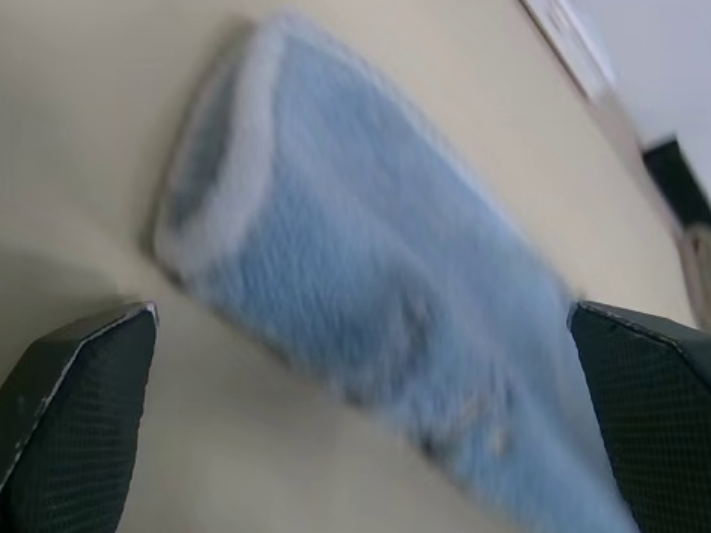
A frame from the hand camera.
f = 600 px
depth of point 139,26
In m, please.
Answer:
roughly 0.120 meters
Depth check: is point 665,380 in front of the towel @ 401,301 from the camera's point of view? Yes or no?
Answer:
yes
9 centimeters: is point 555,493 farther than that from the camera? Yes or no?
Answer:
yes
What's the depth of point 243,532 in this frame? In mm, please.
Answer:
roughly 97 millimeters
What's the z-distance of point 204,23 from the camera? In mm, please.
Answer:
roughly 137 millimeters
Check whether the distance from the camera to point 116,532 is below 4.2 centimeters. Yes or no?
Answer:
no
